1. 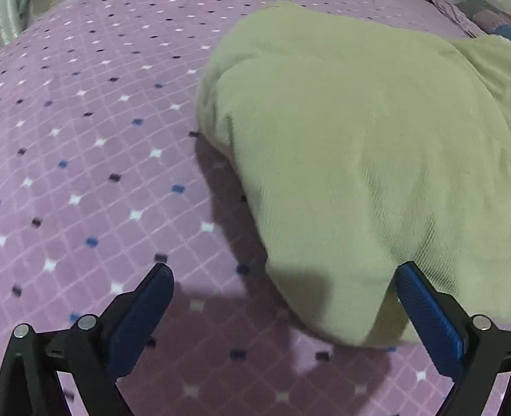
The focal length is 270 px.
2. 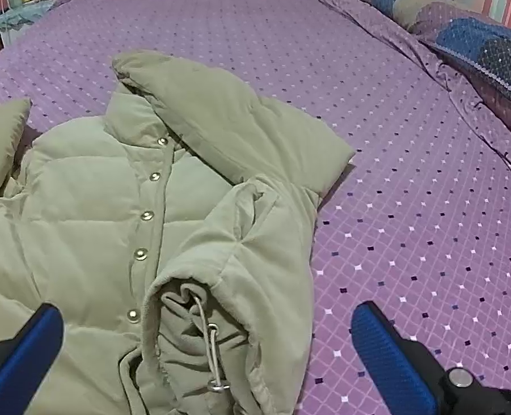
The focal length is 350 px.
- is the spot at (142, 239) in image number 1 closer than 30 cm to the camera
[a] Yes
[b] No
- a
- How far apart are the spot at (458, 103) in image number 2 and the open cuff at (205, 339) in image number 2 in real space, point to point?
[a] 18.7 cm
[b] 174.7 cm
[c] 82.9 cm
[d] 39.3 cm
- c
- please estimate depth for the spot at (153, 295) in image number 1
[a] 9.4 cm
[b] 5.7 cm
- a
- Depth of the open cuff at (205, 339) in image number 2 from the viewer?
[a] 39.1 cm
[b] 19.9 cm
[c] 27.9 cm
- b
